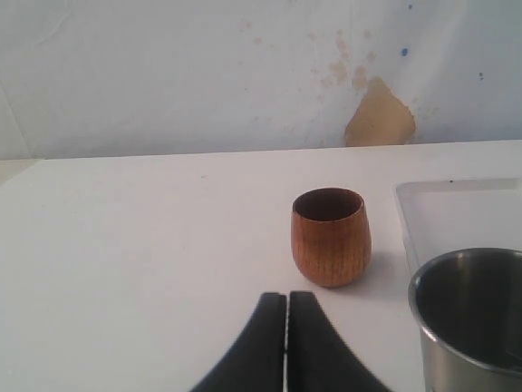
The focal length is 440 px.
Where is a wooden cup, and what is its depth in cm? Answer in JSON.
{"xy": [330, 227], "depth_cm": 37.9}
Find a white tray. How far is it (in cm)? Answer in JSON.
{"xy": [515, 213], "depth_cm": 49.3}
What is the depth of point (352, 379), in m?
0.075
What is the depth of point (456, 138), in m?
0.722
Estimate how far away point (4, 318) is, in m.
0.428
